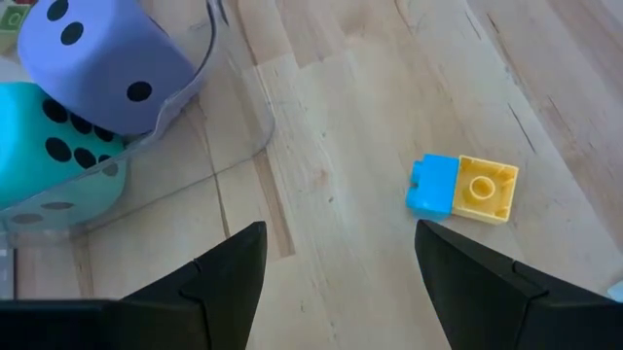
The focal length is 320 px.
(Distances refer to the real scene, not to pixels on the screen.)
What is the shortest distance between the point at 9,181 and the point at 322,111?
19.9cm

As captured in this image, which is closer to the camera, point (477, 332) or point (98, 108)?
point (477, 332)

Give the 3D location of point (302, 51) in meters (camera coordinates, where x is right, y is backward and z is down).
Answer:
(-0.010, -0.253, -0.102)

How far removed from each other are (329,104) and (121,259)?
20.0 cm

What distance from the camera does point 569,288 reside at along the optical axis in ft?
0.20

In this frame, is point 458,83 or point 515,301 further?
point 458,83

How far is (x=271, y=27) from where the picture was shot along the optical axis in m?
0.27

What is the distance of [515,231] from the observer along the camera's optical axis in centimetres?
18.6

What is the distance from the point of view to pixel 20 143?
0.608ft

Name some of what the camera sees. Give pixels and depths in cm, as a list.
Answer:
- yellow block (458, 187): 17.9 cm

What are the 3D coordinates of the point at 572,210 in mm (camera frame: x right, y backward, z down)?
(151, -182, 19)

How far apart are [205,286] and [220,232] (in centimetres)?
17.5

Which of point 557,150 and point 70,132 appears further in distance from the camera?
point 70,132

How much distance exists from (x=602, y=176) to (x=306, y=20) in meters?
0.23

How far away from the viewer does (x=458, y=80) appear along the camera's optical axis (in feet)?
0.71

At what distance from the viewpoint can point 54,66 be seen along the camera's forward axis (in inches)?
7.55

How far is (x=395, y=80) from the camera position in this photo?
0.748 feet

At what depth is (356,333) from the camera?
0.630ft
